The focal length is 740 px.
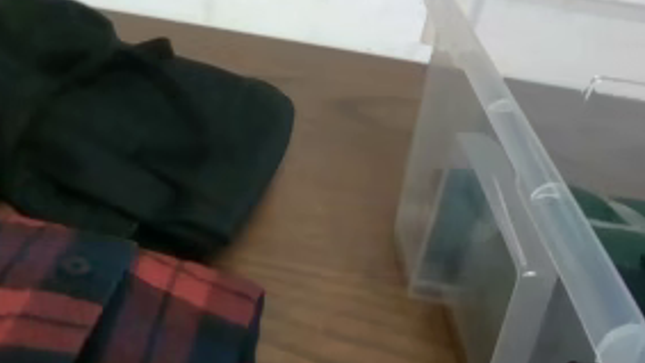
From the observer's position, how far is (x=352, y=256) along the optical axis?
1.312ft

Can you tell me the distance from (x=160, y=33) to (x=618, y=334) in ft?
1.519

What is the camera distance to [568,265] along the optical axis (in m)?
0.206

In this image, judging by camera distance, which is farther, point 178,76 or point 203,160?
point 178,76

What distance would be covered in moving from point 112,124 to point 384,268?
0.517 feet

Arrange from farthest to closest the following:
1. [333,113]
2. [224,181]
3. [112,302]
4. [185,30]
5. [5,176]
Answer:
[185,30] > [333,113] > [224,181] > [5,176] > [112,302]

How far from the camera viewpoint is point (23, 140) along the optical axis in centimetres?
32.0

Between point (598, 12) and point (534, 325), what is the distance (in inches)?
8.04

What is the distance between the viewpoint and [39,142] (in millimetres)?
320

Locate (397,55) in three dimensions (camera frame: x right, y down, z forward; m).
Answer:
(0.058, -0.103, 0.624)

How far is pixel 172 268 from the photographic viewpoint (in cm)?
27.1

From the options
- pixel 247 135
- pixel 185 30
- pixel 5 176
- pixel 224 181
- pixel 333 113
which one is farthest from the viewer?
pixel 185 30

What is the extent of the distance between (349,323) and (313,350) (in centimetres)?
2.8

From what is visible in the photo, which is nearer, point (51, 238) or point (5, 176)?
point (51, 238)

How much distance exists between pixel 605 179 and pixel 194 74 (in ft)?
0.757

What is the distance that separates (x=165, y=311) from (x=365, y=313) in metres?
0.137

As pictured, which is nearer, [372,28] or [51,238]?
[51,238]

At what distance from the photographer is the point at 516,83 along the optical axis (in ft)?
1.294

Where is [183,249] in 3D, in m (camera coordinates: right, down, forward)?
(-0.067, 0.033, 0.349)

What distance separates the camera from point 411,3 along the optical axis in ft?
1.963

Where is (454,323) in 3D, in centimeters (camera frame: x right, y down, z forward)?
(6.0, 6.7, 37.3)

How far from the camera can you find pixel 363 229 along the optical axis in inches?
16.60

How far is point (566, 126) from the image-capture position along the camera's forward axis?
16.23 inches
